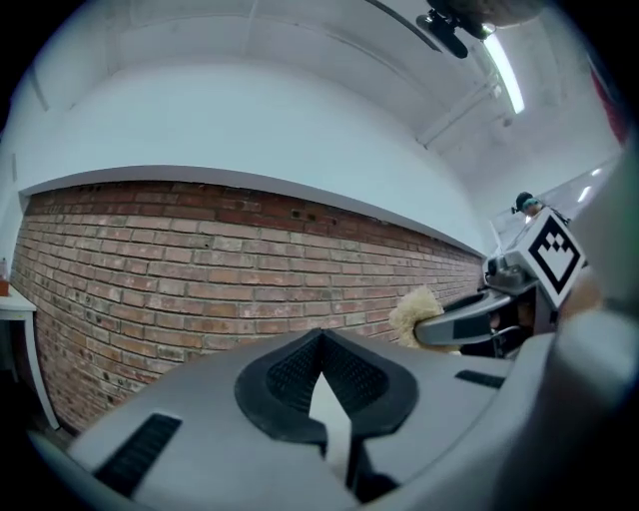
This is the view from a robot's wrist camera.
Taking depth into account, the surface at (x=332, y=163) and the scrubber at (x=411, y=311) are 73.9 cm apart.
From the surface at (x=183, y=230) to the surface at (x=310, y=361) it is 67.1 cm.
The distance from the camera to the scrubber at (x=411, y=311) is 14.2 cm.
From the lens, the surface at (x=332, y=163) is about 67.3 cm away.
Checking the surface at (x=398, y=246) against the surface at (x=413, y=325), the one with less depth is the surface at (x=413, y=325).
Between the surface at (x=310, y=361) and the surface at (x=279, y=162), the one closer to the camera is the surface at (x=310, y=361).
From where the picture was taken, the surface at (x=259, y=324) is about 49.8 cm away.
